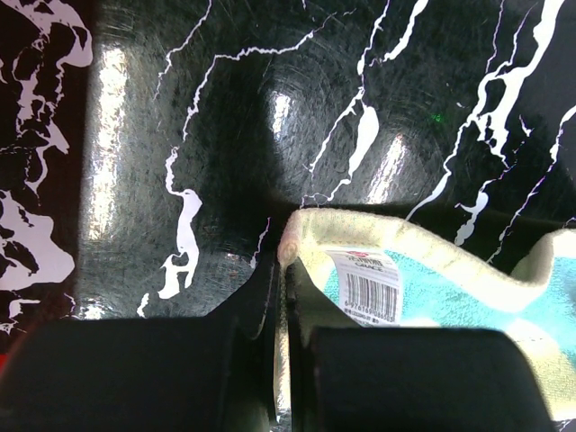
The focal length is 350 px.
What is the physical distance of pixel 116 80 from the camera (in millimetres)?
108

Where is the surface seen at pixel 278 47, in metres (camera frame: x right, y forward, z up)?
(-0.003, 0.113, 0.056)

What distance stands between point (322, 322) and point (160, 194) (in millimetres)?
80

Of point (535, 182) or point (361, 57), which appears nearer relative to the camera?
point (361, 57)

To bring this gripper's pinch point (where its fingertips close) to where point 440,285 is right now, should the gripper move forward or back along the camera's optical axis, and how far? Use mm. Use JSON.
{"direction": "forward", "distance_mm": 22}

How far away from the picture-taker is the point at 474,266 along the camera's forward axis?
163 mm

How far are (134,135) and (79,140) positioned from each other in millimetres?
17

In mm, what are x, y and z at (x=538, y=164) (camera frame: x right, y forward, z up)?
(113, 157, 25)

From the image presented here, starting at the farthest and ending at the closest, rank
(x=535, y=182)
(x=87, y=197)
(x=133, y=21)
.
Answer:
(x=535, y=182), (x=87, y=197), (x=133, y=21)

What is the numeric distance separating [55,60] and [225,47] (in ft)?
0.164

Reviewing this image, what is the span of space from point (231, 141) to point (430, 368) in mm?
106

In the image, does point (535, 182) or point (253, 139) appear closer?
point (253, 139)

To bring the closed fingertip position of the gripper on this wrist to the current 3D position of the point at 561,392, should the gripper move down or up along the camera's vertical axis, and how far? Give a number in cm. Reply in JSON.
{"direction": "down", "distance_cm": 8.5}

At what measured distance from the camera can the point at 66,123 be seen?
0.111m

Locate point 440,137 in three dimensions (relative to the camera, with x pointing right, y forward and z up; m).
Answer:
(0.061, 0.140, 0.033)

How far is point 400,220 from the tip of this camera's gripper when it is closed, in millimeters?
53

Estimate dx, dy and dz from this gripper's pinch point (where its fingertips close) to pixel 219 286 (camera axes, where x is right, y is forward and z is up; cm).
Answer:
(-2.9, 0.4, -1.0)

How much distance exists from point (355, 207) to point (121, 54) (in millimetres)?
100

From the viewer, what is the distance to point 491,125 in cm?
14.2

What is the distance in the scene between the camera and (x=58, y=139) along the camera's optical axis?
112 millimetres

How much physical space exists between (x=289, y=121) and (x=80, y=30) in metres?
0.068

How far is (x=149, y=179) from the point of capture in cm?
12.5

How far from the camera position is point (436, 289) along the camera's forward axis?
0.563ft

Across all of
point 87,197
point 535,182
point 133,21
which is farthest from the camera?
point 535,182

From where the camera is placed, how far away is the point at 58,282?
0.136 meters

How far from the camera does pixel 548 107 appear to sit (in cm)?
14.4
